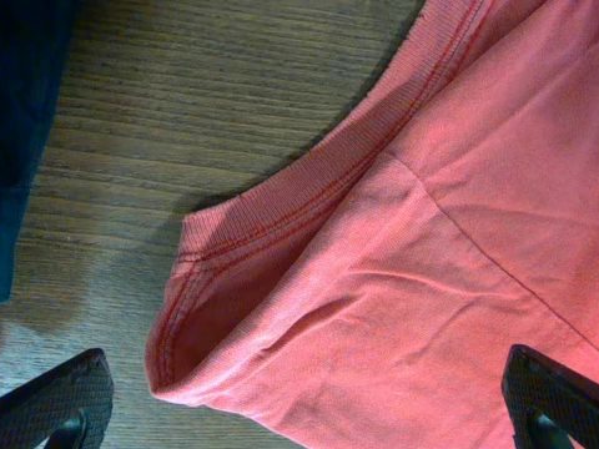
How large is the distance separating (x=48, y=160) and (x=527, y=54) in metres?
0.18

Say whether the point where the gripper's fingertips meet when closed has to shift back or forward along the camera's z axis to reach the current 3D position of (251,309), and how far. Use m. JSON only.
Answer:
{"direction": "forward", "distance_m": 0.064}

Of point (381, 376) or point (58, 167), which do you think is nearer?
point (58, 167)

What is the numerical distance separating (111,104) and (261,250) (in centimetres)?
7.4

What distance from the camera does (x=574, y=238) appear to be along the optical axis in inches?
6.57

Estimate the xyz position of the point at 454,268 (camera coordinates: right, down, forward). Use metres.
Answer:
(0.064, 0.018, 0.165)

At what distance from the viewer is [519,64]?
15.0 cm

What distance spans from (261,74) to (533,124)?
0.11m

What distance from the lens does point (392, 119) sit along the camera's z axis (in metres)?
0.15

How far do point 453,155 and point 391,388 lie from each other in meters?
0.10

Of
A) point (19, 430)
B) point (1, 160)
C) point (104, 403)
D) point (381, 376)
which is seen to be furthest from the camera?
point (381, 376)

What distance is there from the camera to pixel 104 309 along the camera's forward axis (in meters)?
0.16

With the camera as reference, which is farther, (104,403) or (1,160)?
(1,160)

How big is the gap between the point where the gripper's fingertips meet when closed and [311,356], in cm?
7.4

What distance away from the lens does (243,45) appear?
0.470ft

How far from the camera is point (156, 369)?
6.16 inches

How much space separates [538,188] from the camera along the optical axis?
16.1cm

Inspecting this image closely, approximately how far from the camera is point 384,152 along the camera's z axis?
15.0cm

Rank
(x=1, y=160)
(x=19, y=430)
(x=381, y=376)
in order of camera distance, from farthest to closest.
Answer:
(x=381, y=376) → (x=1, y=160) → (x=19, y=430)

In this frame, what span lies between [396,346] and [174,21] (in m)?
0.15

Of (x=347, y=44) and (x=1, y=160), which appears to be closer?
(x=1, y=160)

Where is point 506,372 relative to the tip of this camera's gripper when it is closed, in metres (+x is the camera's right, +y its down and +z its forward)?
(0.047, 0.001, -0.001)

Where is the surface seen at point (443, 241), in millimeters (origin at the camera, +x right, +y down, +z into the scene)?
(58, 7, 162)

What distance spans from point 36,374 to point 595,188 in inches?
9.38

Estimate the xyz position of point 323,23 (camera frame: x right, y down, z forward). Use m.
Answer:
(0.009, -0.072, 0.144)

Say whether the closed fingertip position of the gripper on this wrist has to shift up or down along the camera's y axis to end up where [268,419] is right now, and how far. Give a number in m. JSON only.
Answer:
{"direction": "down", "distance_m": 0.048}

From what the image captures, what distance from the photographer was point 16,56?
0.380ft
